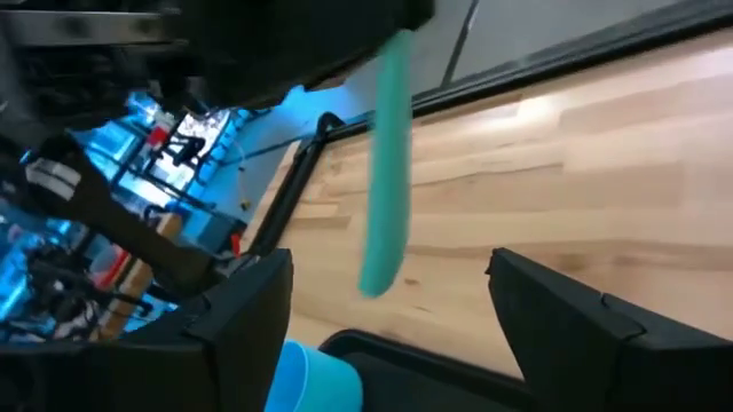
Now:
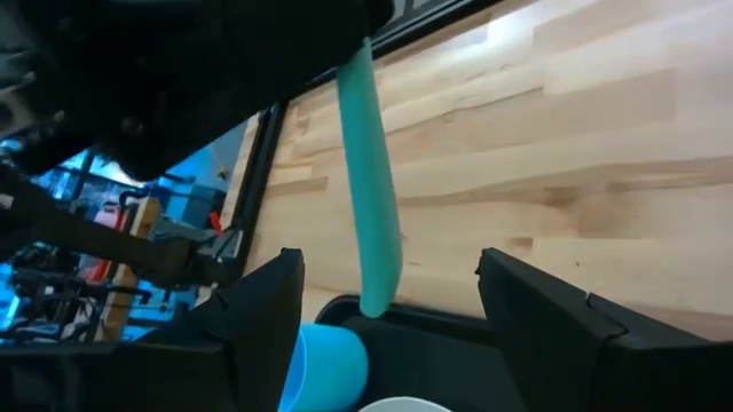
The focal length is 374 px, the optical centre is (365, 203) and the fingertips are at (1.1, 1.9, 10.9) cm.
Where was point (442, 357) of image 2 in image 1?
[437, 402]
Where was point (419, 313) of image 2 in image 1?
[419, 354]
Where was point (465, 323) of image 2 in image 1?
[463, 370]
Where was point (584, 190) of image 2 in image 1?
[593, 260]
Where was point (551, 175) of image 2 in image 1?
[561, 243]
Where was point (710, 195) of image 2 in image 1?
[711, 279]
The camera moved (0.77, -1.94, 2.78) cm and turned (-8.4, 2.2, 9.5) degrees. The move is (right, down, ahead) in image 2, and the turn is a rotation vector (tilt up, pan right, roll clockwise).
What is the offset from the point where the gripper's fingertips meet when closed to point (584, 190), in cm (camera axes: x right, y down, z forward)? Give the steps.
Match in image 1: (593, 260)
Lens distortion: small
With the camera's turn undone = (593, 260) rotated by (8.4, -2.2, -9.5) degrees = (574, 168)
Disparity in y = 168 - 190 = -22 px
Pixels from centre = 168 - 203 = -35 px
Depth = (focal length * move down - pixels from centre * move ahead) / disparity = (374 * (-1.94) - (-35) * 2.78) / (-22) = (-725.56 - (-97.3)) / (-22) = -628.26 / (-22) = 28.6 cm
Right of the camera ≈ 16.9 cm
Down from the camera ≈ -1.0 cm
Offset = (right, down, depth) - fingertips = (16.9, -1.0, 28.6) - (1.1, 1.9, 10.9) = (15.8, -2.9, 17.7) cm
Between the fingers? no
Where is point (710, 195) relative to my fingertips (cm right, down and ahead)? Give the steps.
Match in image 1: (711, 279)
Lens distortion: small
With the camera's turn undone = (711, 279) rotated by (8.4, -2.2, -9.5) degrees = (686, 168)
Disparity in y = 168 - 195 = -27 px
Pixels from centre = 168 - 203 = -35 px
Depth = (focal length * move down - pixels from centre * move ahead) / disparity = (374 * (-1.94) - (-35) * 2.78) / (-27) = (-725.56 - (-97.3)) / (-27) = -628.26 / (-27) = 23.3 cm
Right of the camera ≈ 21.8 cm
Down from the camera ≈ -0.5 cm
Offset = (right, down, depth) - fingertips = (21.8, -0.5, 23.3) - (1.1, 1.9, 10.9) = (20.7, -2.4, 12.4) cm
Between the fingers? no
